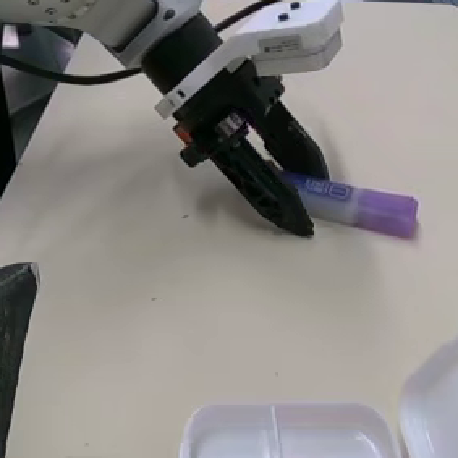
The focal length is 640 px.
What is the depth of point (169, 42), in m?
0.347
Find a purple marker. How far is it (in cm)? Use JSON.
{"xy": [377, 211], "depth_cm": 37.9}
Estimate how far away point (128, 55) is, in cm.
35.9
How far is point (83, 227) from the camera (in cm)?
37.9
